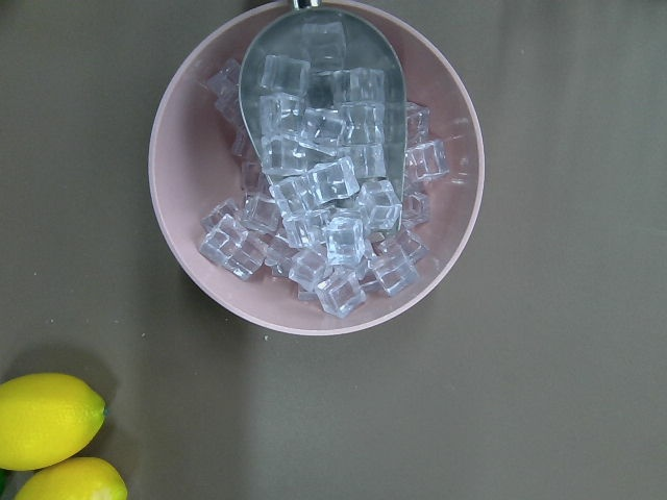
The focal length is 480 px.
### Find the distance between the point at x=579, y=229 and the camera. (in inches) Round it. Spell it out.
fifteen inches

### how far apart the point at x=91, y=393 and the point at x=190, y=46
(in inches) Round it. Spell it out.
eleven inches

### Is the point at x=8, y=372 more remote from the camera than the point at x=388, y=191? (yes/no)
yes

